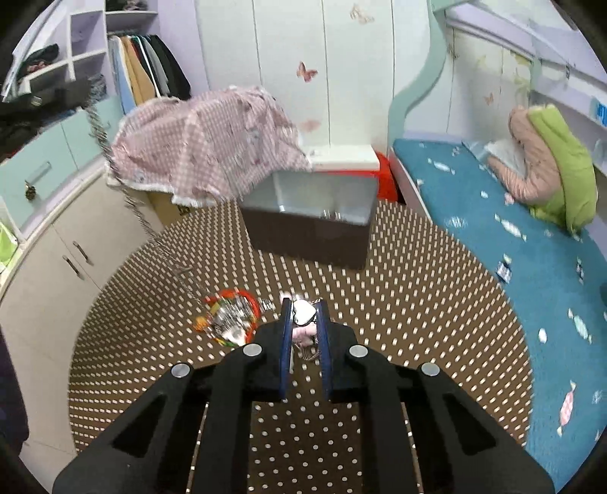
[request] Say whether the surface at (422,155) is located less than 900mm from the camera that shot this. Write 1 for yes and 0 for no.
[reply] 0
[request] camera to the surface at (324,140) distance pls
[reply] 1399mm
[request] What's the z-distance of the surface at (190,83) from the camera?
[reply] 1065mm
[request] How far away from the viewer does the surface at (308,417) sit?
[reply] 150mm
[request] How far back from the lens is the surface at (231,370)?
[reply] 66mm
[request] Depth order question: does the surface at (352,129) come after the surface at (365,240) going away from the camera? Write 1 for yes and 0 for no.
[reply] 1
[request] How far would I have to move to get from the surface at (190,83) to the surface at (352,129) in a straight line?
[reply] 1077mm
